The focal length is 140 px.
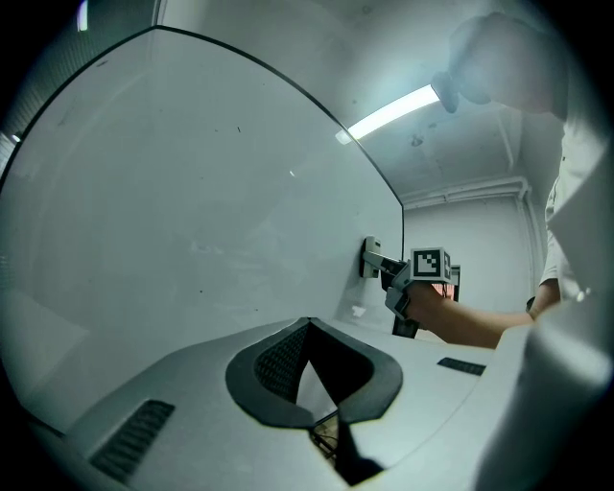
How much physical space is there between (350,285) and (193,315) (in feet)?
1.05

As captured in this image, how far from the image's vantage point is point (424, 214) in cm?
221.0

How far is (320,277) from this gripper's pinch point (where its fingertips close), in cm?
17.3

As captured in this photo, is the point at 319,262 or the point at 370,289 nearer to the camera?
the point at 319,262

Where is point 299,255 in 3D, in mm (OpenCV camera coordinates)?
(-13, 18, 252)

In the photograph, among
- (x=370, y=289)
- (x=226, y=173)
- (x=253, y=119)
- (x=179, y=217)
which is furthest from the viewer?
(x=370, y=289)

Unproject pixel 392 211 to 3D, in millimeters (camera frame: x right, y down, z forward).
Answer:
(389, -154, 592)

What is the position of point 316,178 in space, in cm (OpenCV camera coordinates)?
(1.9, -14.2, 29.2)

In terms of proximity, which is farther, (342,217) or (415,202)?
(415,202)

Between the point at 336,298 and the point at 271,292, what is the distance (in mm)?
157

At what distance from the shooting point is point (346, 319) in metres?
0.33

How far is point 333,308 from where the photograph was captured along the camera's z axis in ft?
0.98

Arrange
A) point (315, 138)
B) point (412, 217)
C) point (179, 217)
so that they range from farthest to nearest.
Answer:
point (412, 217), point (315, 138), point (179, 217)

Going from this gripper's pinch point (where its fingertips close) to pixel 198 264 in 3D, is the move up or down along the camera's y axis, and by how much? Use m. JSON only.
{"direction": "up", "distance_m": 0.030}

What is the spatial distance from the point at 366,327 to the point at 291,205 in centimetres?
41.4

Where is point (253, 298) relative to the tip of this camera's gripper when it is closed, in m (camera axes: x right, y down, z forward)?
(-0.085, 0.024, 0.085)

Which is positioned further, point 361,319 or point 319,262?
point 361,319

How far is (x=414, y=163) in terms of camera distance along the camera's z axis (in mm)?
1866

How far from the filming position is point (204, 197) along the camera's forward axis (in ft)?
0.53

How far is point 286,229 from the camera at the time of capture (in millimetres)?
239

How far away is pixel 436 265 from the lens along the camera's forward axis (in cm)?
21.4

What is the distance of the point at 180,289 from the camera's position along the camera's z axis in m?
0.14

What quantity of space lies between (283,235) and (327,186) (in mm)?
166

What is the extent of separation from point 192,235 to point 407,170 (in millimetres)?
2947

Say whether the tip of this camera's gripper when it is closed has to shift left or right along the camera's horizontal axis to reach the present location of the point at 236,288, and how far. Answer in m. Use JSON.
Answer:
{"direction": "left", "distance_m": 0.104}

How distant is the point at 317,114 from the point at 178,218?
1.352 ft

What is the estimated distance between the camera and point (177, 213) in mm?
140
